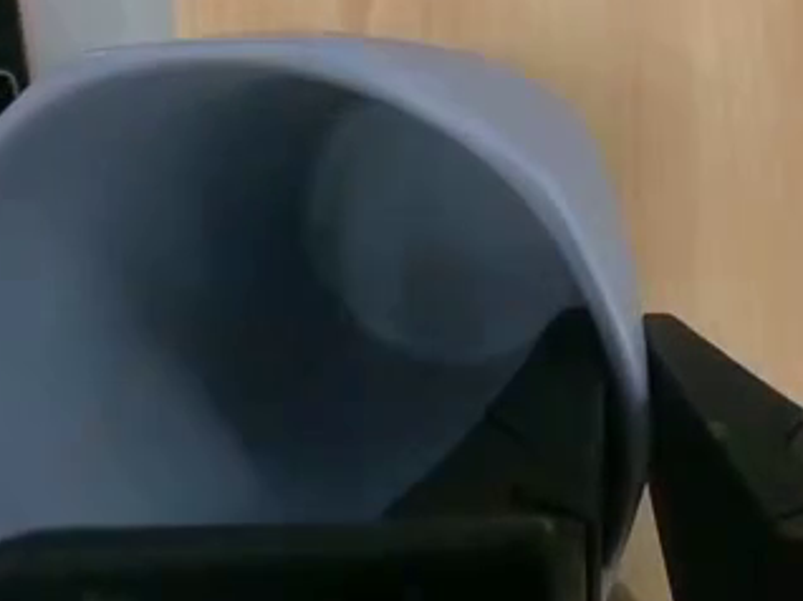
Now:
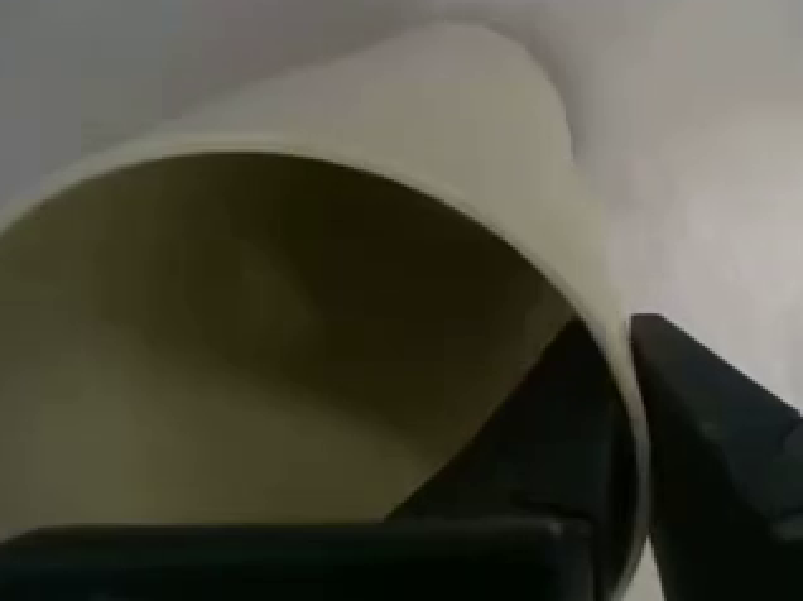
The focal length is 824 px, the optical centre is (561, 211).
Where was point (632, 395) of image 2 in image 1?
on the gripper
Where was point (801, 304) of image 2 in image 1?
out of view
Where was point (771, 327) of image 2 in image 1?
out of view
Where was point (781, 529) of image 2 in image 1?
on the gripper
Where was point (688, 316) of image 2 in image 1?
out of view
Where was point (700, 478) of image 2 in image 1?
on the gripper
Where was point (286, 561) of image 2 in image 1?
on the gripper
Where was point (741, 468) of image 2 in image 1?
on the gripper
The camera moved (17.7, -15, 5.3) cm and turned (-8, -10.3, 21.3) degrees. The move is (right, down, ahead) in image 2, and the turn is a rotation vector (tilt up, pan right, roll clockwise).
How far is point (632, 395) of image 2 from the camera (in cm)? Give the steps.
In image 1: it moves with the camera, so can't triangulate
Depth ~ 8.3 cm
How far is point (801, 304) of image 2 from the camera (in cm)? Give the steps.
In image 1: out of view, so can't triangulate
Depth ~ 22.3 cm
